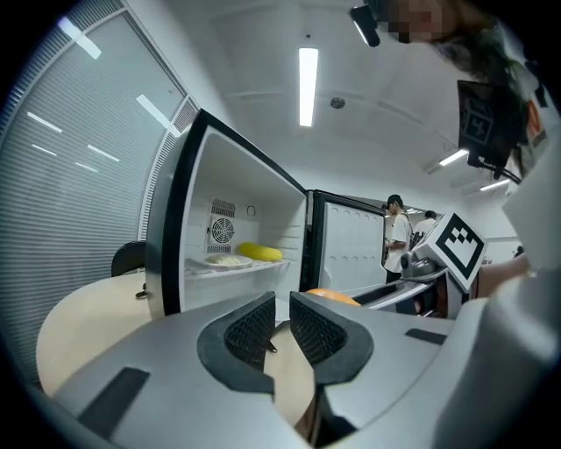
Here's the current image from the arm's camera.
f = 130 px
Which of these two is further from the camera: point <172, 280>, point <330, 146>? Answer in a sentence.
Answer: Point <330, 146> is more distant.
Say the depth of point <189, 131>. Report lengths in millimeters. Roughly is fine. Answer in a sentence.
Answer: It's roughly 138 millimetres from the lens.
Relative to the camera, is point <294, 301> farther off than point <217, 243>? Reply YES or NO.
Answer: NO
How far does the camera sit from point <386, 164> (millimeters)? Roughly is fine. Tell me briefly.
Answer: Depth: 2529 millimetres.
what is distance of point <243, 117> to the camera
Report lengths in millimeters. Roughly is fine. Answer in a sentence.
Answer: Point <243, 117> sits about 2246 millimetres away.
